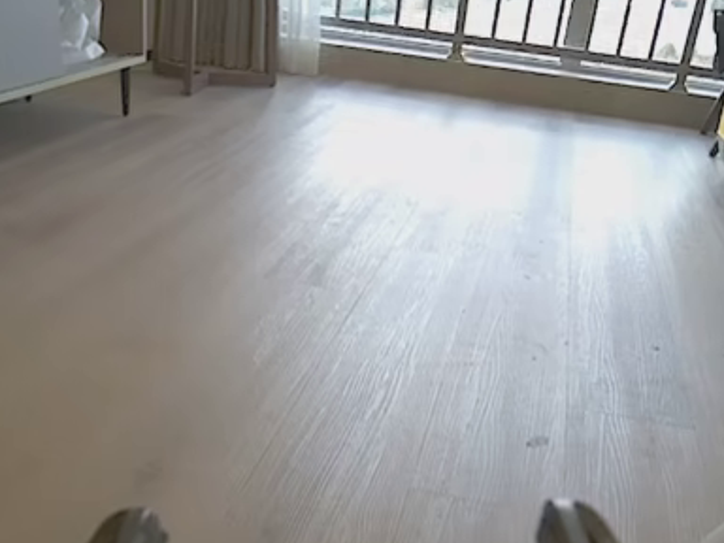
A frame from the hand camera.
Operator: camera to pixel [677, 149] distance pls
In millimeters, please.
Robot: 2813 mm
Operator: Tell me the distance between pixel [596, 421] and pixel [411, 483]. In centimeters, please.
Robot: 31.4 cm
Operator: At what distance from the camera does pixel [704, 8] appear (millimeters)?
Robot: 3250 mm
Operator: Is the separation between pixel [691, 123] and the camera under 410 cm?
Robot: Yes
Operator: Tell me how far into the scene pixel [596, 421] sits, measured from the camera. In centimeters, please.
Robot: 122.7 cm
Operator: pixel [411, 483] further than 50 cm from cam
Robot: Yes
